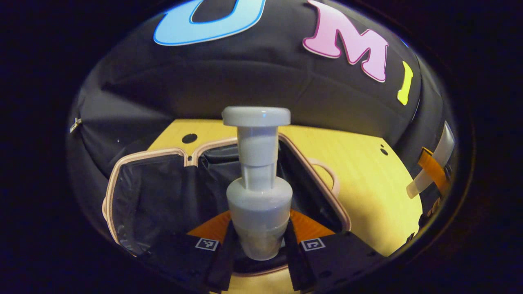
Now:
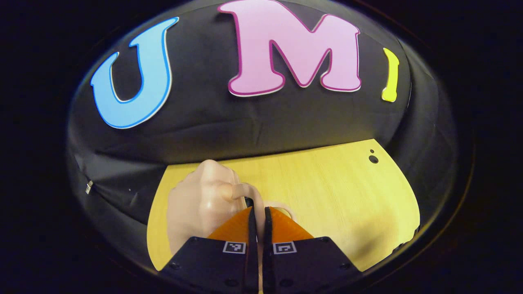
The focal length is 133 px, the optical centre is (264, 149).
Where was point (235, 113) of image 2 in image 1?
[296, 63]
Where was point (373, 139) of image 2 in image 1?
[382, 139]
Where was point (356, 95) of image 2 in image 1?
[381, 86]
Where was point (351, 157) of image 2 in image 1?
[366, 144]
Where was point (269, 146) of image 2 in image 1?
[305, 110]
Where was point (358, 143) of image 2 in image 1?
[371, 137]
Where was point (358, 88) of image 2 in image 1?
[383, 81]
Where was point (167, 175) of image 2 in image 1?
[170, 131]
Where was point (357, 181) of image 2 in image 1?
[375, 165]
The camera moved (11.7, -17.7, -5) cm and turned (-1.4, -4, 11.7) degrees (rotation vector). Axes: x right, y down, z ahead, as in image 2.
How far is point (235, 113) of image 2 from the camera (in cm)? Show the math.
Same point in image 1: (296, 63)
Lens distortion: too large to triangulate
Depth ≈ 30.7 cm
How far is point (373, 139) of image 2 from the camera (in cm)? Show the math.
Same point in image 1: (382, 139)
Lens distortion: too large to triangulate
Depth ≈ 56.0 cm
